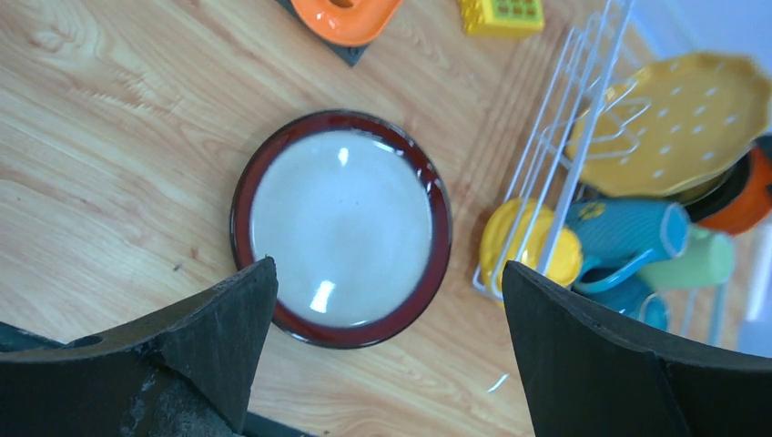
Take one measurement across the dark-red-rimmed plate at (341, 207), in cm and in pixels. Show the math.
Actual span ≈ 20.1 cm
Edges: (279, 130), (408, 325)
Span in the image = sqrt((408 - 279)^2 + (325 - 130)^2) = 234 px
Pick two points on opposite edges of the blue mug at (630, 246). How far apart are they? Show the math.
Actual span ≈ 7.9 cm
Edges: (624, 199), (634, 273)
Span in the image = sqrt((634 - 624)^2 + (273 - 199)^2) = 75 px
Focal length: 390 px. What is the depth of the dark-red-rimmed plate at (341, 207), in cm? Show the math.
Distance = focal length * actual span / span in the image = 390 * 20.1 / 234 = 33.5 cm
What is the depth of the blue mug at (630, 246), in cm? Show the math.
Distance = focal length * actual span / span in the image = 390 * 7.9 / 75 = 41.1 cm
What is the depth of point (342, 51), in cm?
35.8
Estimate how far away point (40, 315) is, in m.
0.25
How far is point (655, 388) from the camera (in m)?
0.06
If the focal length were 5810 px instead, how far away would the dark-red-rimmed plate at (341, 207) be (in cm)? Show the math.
Distance = focal length * actual span / span in the image = 5810 * 20.1 / 234 = 499.1 cm
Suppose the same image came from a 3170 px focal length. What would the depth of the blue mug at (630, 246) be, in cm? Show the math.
Distance = focal length * actual span / span in the image = 3170 * 7.9 / 75 = 333.9 cm
